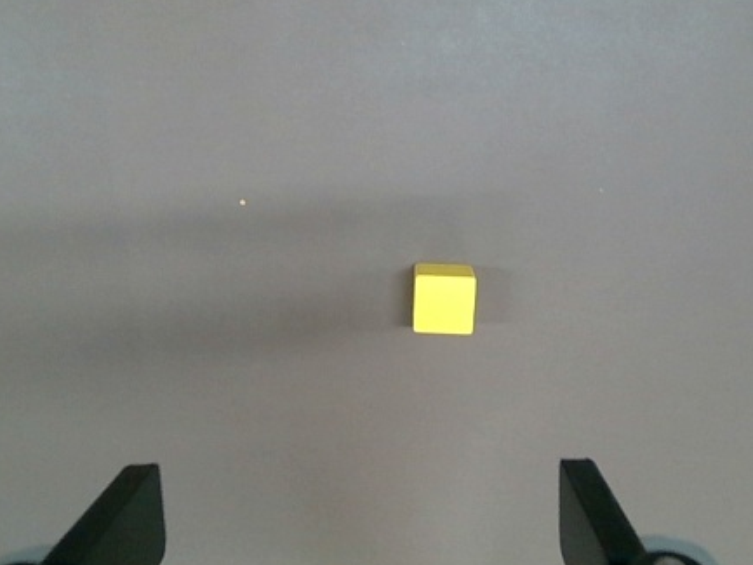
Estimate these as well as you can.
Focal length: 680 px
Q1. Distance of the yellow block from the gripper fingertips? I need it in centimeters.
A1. 38.3 centimetres

